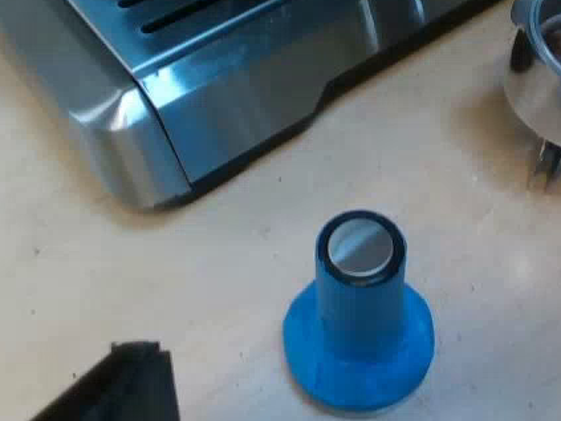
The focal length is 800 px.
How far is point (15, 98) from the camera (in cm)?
33.1
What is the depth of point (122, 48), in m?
0.271
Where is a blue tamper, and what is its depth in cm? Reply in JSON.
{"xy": [360, 335], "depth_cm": 23.4}
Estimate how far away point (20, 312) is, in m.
0.279
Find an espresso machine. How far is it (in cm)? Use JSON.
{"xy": [188, 13], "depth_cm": 28.6}
